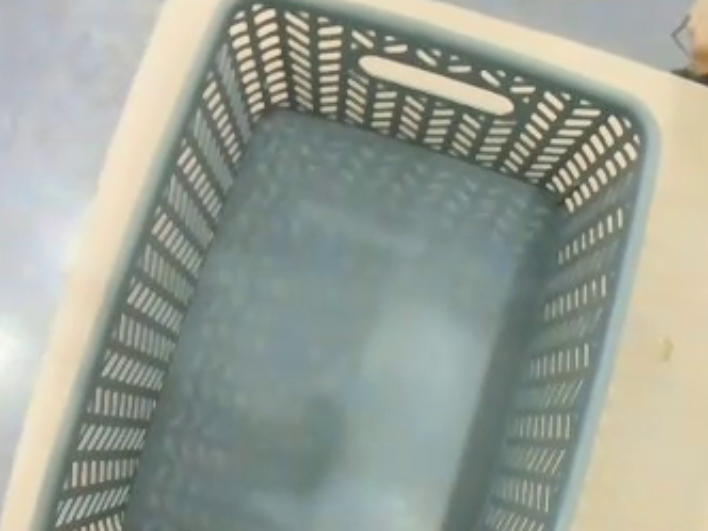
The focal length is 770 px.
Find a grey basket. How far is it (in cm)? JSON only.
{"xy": [346, 367], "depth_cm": 45.1}
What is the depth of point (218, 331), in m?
0.448
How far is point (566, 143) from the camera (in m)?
0.410
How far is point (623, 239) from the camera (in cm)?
35.5
